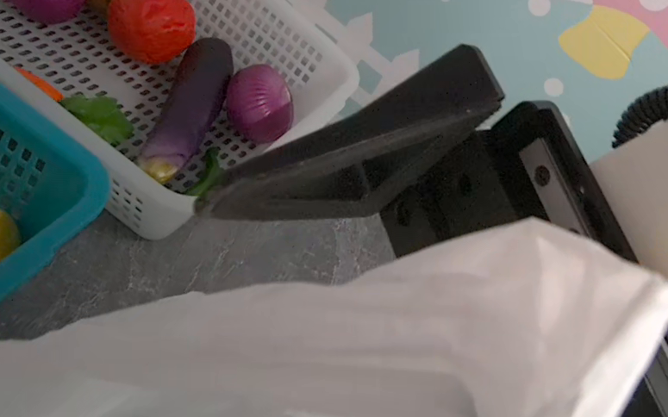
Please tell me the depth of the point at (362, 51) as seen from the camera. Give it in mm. 628
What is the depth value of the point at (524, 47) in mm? 534
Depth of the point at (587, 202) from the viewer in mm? 155
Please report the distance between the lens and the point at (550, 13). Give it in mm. 501
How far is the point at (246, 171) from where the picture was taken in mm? 139
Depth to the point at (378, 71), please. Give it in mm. 632
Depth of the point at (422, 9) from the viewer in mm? 566
